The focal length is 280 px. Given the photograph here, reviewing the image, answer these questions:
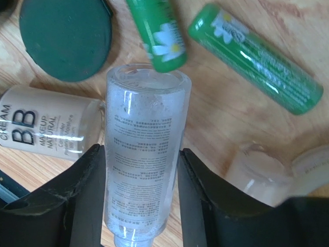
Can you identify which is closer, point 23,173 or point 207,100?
point 207,100

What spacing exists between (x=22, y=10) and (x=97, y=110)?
65 mm

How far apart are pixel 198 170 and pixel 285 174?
75 mm

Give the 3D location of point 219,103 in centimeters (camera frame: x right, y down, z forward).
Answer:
(3.0, -1.1, 15.9)

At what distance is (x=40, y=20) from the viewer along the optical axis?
139mm

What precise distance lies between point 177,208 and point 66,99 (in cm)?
10.7

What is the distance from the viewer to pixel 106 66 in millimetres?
157

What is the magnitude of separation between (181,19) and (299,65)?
0.207 ft

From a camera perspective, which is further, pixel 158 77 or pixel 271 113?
pixel 271 113

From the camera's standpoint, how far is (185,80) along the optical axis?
5.20 inches

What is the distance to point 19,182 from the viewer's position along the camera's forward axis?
206 millimetres

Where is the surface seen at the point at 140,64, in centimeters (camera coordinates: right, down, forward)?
(-1.3, -3.1, 14.9)

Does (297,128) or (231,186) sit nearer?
(231,186)

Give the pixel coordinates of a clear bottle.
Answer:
(145,113)

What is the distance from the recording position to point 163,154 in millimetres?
131

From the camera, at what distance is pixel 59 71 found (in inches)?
6.01

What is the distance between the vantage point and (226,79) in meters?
0.152

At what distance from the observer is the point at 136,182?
0.441 ft
